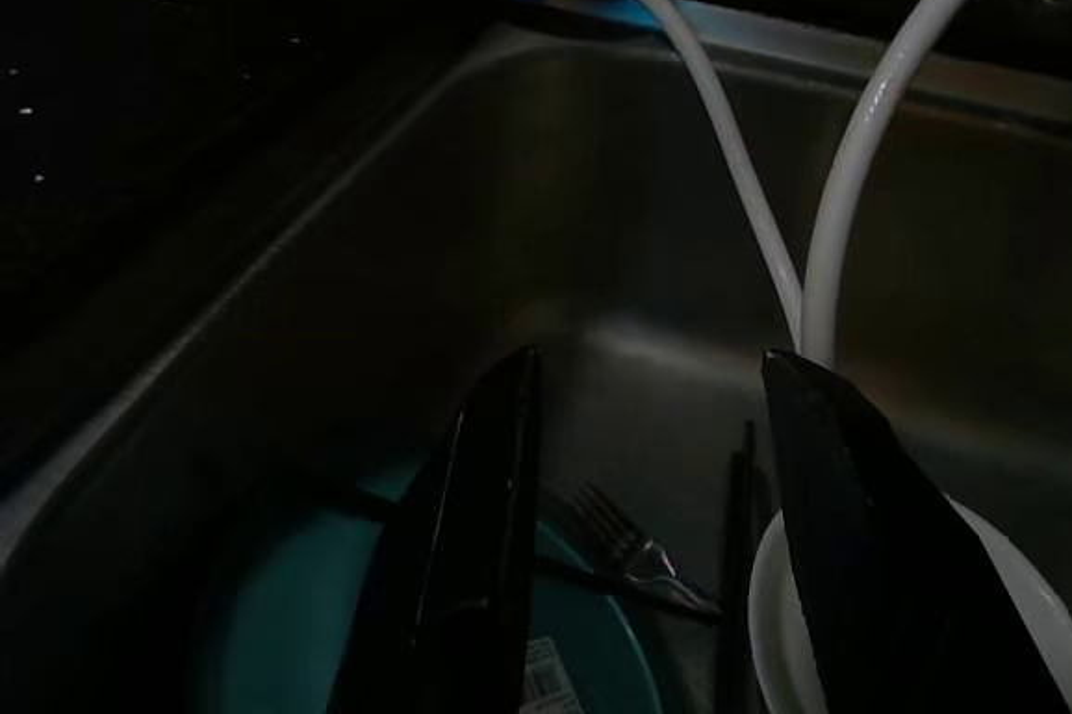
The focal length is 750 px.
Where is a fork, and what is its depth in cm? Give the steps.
Location: (633, 551)
Edge pixels: (571, 497), (690, 606)
Apparent size = √((690 − 571)² + (606 − 497)²) = 161 px
Physical size ≈ 8.0 cm
Distance from the camera = focal length × physical size ÷ apparent size = 750 × 8.0 ÷ 161 = 37.3 cm
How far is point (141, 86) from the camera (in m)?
0.233
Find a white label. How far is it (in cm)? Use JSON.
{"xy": [542, 675], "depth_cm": 26.1}
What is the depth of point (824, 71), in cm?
34.7
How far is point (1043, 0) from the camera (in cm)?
35.1
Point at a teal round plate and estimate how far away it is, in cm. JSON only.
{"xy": [273, 631], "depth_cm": 20.7}
